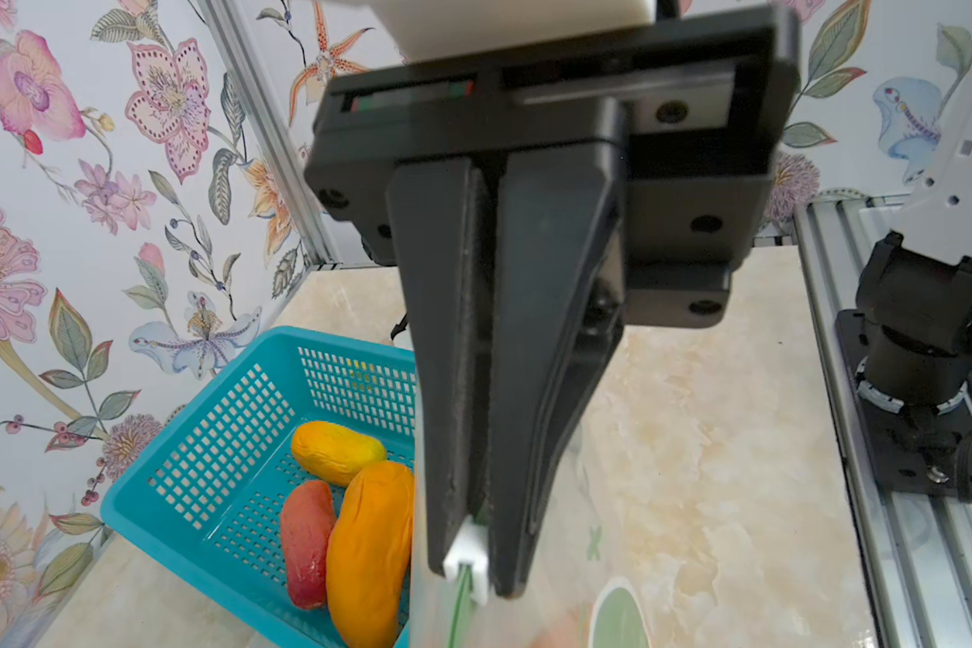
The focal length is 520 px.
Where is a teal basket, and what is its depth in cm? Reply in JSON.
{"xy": [203, 454], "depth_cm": 54.6}
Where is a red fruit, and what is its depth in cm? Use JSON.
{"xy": [305, 543], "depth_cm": 44.8}
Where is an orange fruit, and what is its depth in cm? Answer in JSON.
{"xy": [370, 560], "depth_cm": 40.7}
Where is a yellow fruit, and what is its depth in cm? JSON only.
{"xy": [337, 452], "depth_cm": 51.4}
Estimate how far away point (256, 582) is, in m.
0.495
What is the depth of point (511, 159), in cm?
9.9
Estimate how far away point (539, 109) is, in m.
0.099
